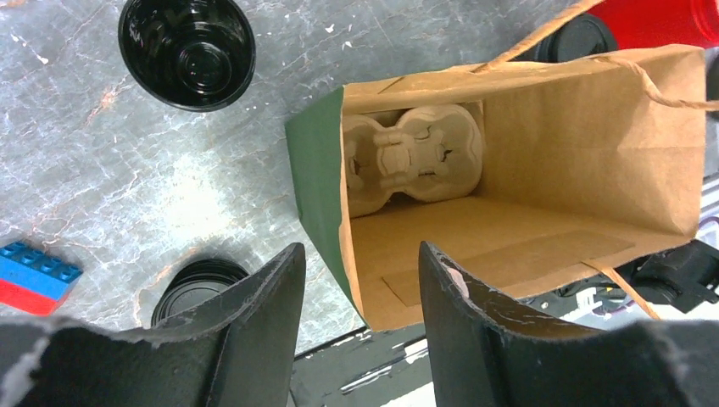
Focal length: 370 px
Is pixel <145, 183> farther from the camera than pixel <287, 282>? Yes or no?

yes

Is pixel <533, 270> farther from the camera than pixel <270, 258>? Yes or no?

no

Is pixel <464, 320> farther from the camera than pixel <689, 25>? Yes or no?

no

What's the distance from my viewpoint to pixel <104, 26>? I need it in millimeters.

about 336 millimetres

